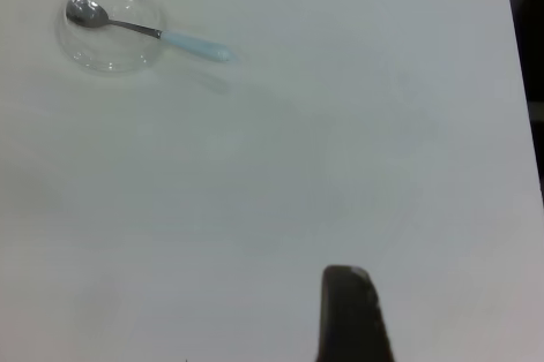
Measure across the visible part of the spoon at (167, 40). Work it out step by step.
Real span ≈ 13.4 cm
Opposite edges: (66, 6), (226, 61)
Span in pixels = √((226 - 66)² + (61 - 6)²) = 169 px
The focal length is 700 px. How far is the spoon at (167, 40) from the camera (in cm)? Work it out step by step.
Depth = focal length · real span / span in pixels = 700 · 13.4 / 169 = 55.5 cm
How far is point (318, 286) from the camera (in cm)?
47.4
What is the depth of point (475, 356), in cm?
46.2
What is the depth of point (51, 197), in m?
0.481
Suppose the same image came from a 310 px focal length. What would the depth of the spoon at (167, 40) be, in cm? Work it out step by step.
Depth = focal length · real span / span in pixels = 310 · 13.4 / 169 = 24.6 cm
